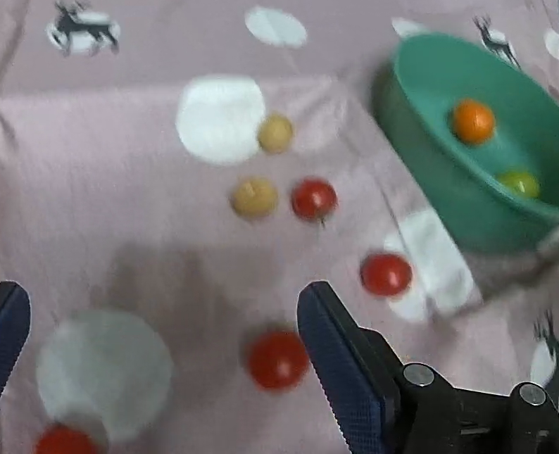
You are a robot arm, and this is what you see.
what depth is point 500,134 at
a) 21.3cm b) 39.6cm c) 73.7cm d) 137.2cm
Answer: b
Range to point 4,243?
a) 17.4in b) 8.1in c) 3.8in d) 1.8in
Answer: b
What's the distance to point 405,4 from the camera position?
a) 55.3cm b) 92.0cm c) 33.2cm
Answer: a
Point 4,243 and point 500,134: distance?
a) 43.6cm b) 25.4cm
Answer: a
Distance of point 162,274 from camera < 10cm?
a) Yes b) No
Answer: b
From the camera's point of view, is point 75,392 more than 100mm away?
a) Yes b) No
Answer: a
